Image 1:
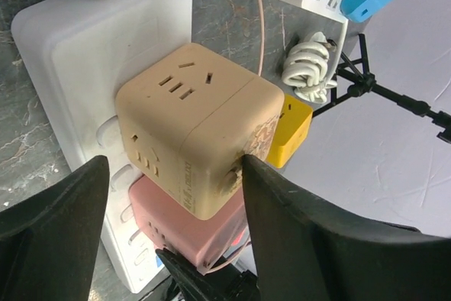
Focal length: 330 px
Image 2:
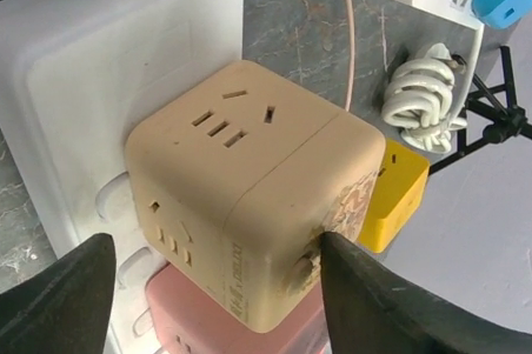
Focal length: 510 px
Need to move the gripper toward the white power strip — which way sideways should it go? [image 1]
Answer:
Left.
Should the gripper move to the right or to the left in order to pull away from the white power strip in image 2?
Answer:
Right.
